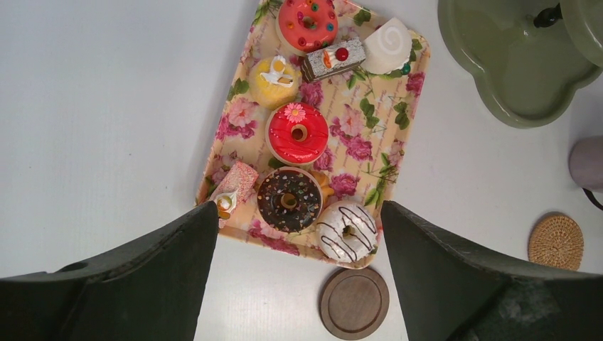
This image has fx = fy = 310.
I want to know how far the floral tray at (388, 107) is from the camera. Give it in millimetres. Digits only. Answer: 377
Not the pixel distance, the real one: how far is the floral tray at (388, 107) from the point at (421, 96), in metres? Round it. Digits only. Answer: 0.05
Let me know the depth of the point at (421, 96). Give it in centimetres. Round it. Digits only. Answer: 39
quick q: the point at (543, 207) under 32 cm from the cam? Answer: No.
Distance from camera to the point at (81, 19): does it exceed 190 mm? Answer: Yes.
